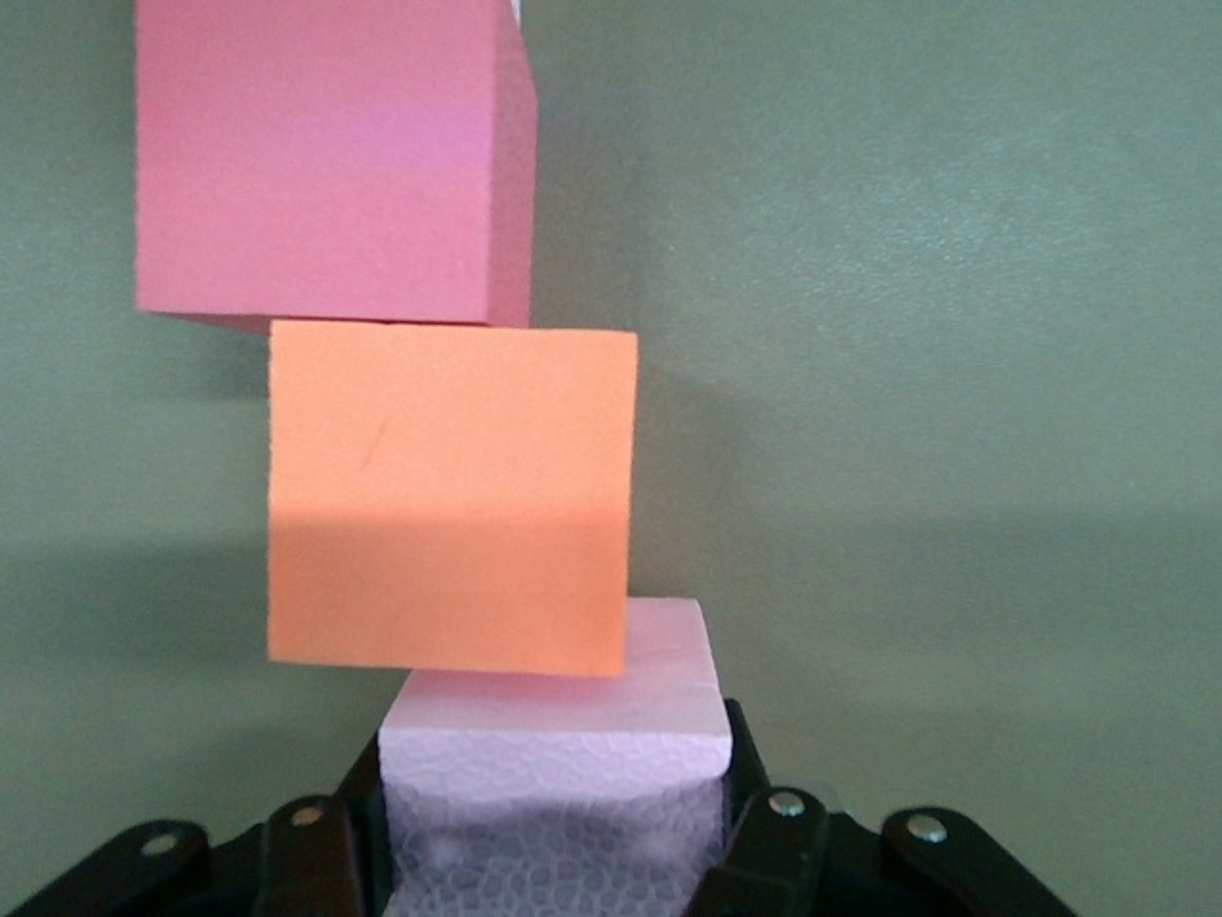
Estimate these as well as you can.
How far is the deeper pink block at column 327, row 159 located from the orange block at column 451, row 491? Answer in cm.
6 cm
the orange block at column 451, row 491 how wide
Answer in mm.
62 mm
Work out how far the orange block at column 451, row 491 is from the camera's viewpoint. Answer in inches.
5 in
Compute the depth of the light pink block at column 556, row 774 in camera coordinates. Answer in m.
0.12 m
